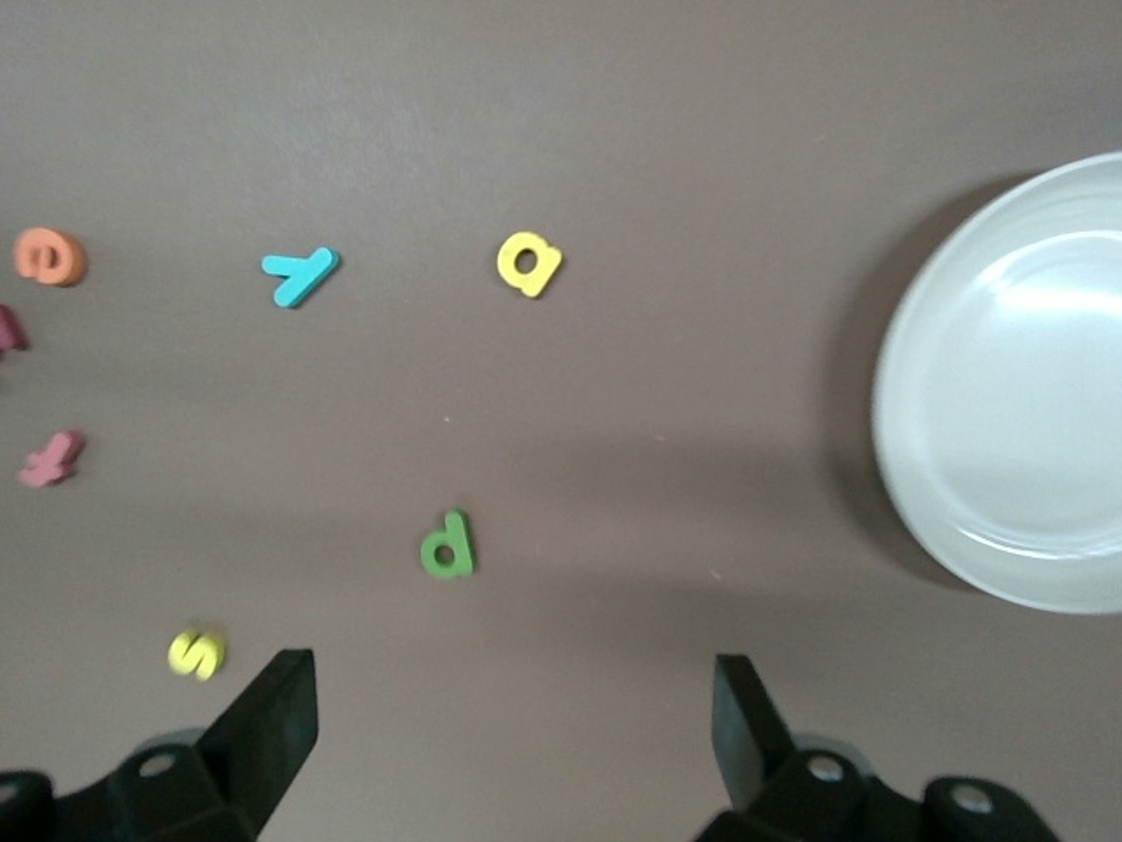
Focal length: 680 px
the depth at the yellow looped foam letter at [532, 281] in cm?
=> Maybe 30.6cm.
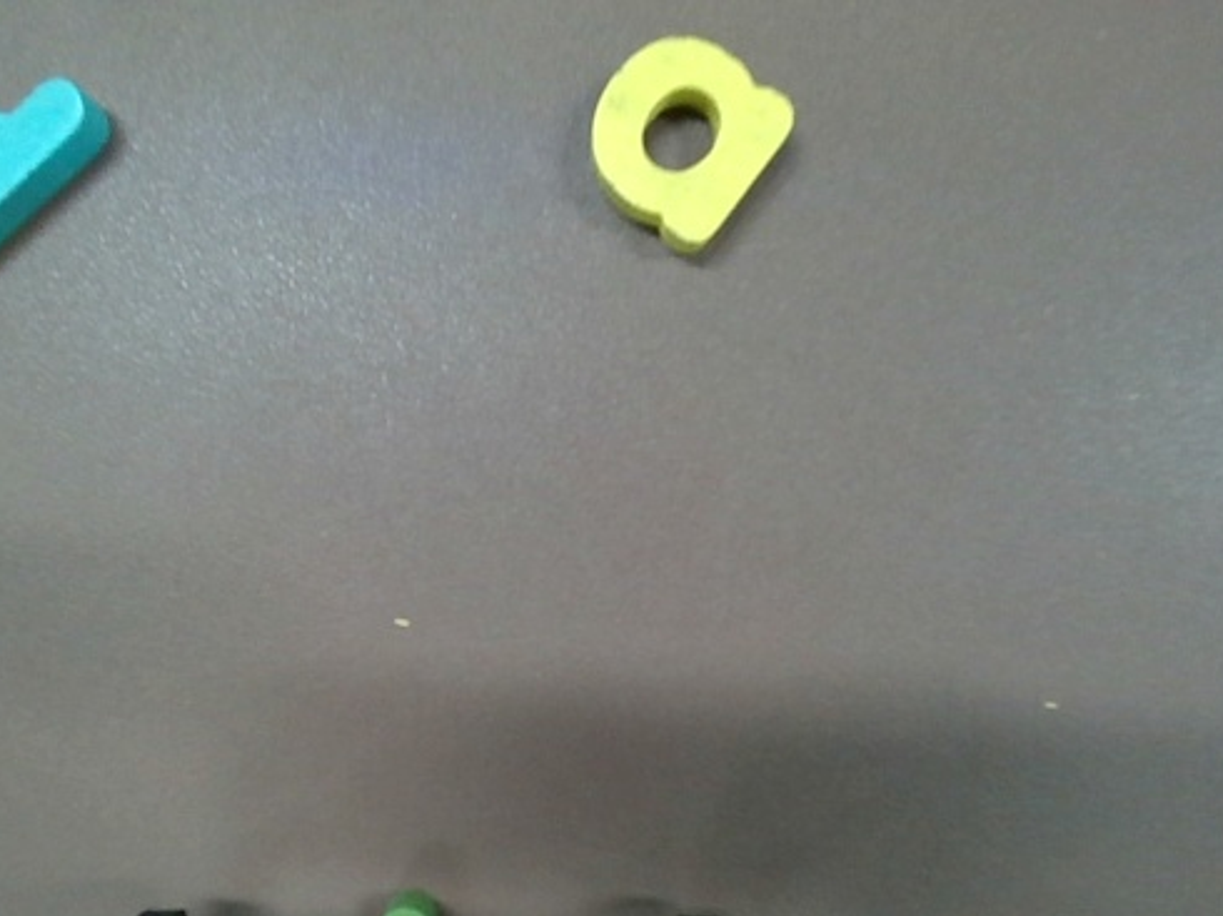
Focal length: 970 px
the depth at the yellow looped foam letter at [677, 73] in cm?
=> Maybe 13.7cm.
